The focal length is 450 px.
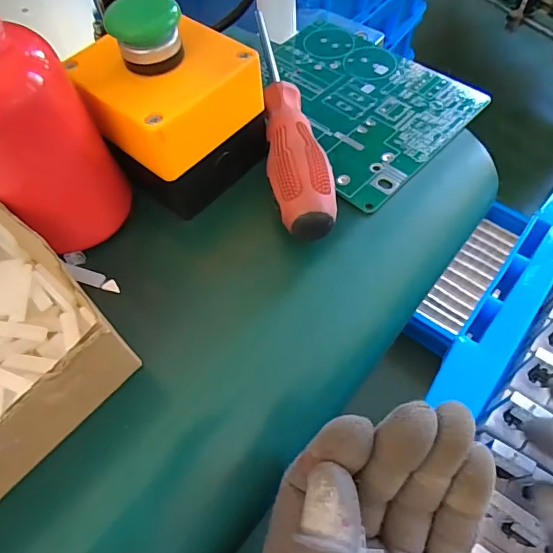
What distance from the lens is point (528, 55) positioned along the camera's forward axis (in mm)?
1519

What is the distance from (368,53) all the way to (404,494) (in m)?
0.280

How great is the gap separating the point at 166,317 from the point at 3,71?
0.124 meters

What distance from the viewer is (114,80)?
0.221m

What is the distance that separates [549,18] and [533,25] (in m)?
0.053

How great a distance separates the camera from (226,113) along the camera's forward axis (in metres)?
0.226

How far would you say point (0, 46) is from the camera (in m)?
0.176

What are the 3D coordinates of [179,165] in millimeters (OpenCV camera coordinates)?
(-47, -53, 219)

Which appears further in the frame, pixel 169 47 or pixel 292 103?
pixel 292 103

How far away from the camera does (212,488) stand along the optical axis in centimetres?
21.3

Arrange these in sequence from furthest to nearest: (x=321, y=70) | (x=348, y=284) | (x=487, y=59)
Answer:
1. (x=487, y=59)
2. (x=321, y=70)
3. (x=348, y=284)

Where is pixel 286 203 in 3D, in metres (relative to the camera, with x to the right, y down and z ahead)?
(0.005, -0.035, 0.219)

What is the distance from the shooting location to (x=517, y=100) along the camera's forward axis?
5.488 ft

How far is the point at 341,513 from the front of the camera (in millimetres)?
167

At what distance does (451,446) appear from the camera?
17.6 cm

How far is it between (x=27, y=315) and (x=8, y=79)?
0.343 ft

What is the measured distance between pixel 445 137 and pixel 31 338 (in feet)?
0.824

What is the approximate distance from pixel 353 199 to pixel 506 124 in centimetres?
168.0

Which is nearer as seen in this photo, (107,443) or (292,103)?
(107,443)

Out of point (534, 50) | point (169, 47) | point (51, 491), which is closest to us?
point (51, 491)

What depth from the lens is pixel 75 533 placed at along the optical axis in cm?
19.4

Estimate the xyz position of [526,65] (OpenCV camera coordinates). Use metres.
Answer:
(0.834, -0.704, 1.544)

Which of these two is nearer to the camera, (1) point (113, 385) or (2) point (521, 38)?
(1) point (113, 385)
